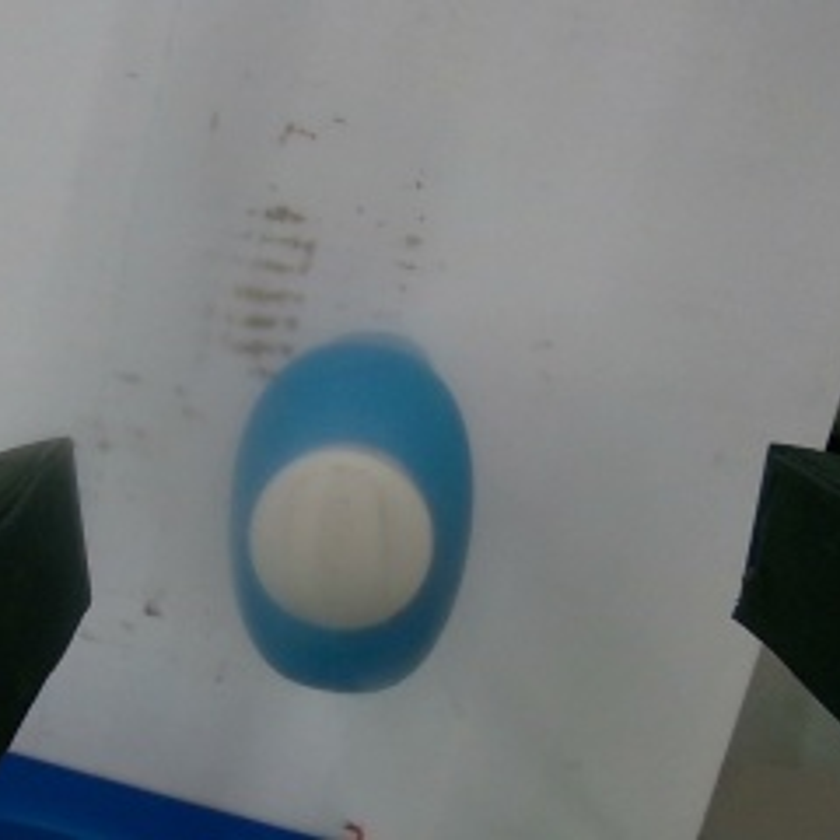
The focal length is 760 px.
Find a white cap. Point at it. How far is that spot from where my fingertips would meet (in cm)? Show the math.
Where the fingertips would meet: at (401, 471), depth: about 11.4 cm
White cap: at (344, 526), depth: about 12.9 cm
Ahead = object depth - fingertip depth = 12.9 - 11.4 = 1.5 cm
Right of the fingertips: about -0.8 cm
Down from the fingertips: about 1.1 cm
Distance = sqrt(ahead^2 + right^2 + down^2) = sqrt(1.5^2 + (-0.8)^2 + 1.1^2) = 2.0 cm
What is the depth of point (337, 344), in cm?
31.5
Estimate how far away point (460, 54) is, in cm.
29.9
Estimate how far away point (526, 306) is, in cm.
30.8
